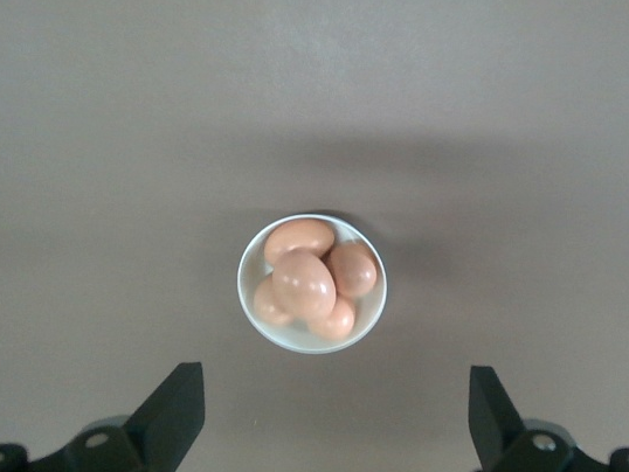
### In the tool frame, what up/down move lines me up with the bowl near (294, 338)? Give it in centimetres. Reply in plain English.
The TCP, moving up or down in gripper coordinates to center on the bowl near (294, 338), needs to go 7.0 cm down.

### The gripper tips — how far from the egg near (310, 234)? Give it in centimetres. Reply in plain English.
The straight-line distance between the gripper tips and the egg near (310, 234) is 20.4 cm.

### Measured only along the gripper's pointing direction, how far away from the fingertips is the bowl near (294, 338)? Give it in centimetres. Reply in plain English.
The forward offset of the bowl from the gripper's fingertips along the gripper's axis is 20.8 cm.

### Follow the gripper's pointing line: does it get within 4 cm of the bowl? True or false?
false

